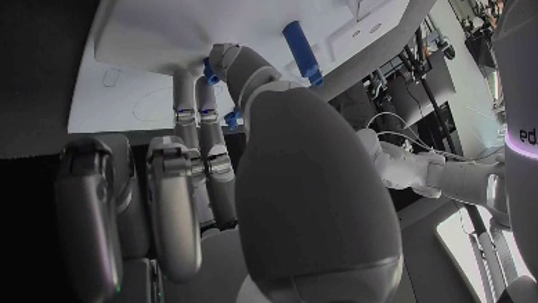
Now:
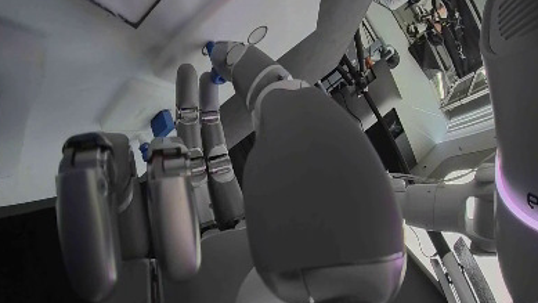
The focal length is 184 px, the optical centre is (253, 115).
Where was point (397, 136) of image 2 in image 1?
[451, 131]
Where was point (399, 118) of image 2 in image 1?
[451, 114]
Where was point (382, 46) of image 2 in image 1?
[439, 37]
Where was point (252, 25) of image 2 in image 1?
[375, 23]
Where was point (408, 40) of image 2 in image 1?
[465, 34]
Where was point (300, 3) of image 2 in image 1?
[396, 11]
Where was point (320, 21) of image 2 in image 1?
[400, 20]
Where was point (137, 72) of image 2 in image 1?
[324, 40]
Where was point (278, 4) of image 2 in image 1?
[388, 13]
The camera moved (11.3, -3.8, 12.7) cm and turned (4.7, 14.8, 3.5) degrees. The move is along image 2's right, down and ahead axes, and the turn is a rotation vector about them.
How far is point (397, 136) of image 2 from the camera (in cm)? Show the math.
Match in image 1: (451, 131)
Lens distortion: too large to triangulate
Depth: about 251.1 cm
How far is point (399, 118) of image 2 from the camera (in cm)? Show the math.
Match in image 1: (451, 114)
Lens distortion: too large to triangulate
Depth: about 248.5 cm
